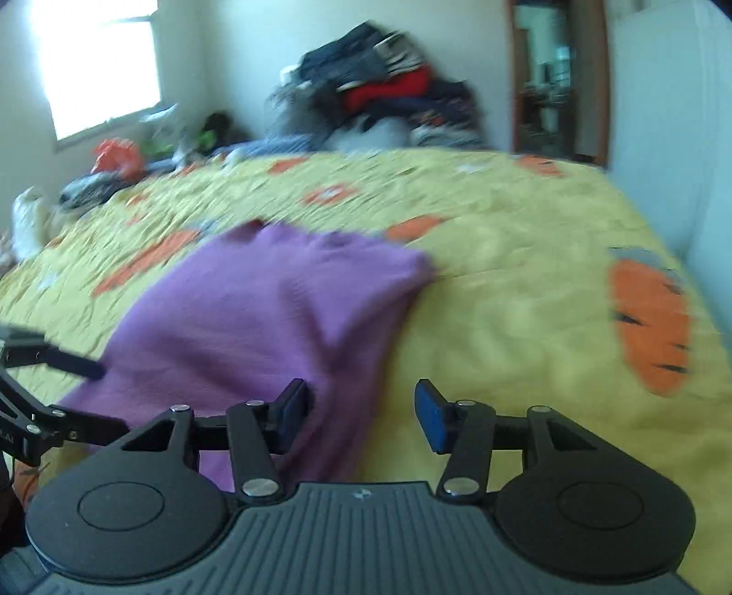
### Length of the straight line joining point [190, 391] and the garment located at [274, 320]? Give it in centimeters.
6.8

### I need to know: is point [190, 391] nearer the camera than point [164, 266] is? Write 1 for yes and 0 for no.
1

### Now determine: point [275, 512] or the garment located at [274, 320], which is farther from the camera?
garment located at [274, 320]

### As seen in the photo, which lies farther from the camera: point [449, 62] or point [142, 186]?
point [449, 62]

